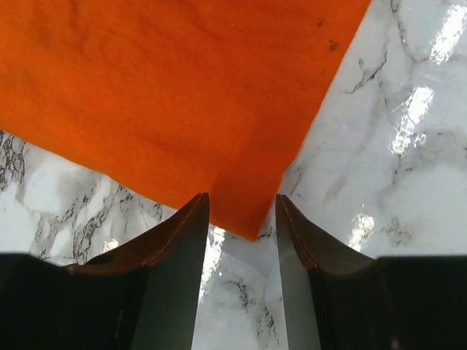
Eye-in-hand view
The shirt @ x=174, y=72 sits 6.9 in from the camera.
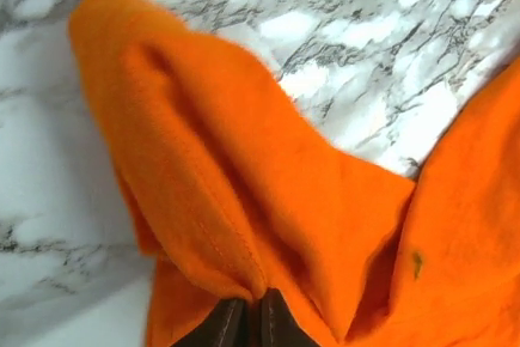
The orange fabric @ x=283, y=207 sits 5.8 in from the camera.
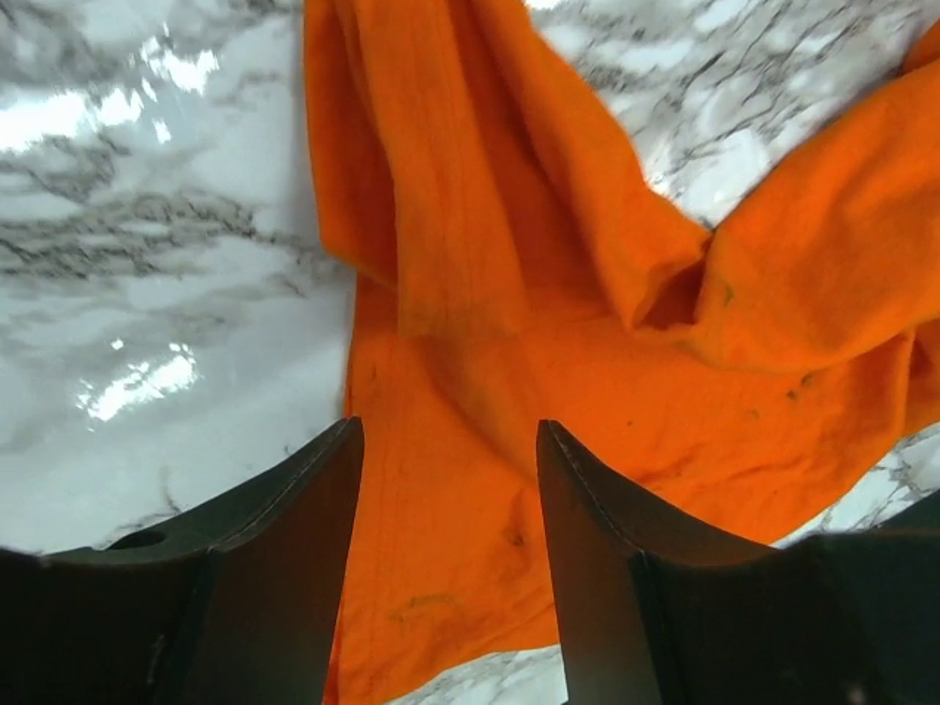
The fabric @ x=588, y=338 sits 9.0 in from the camera.
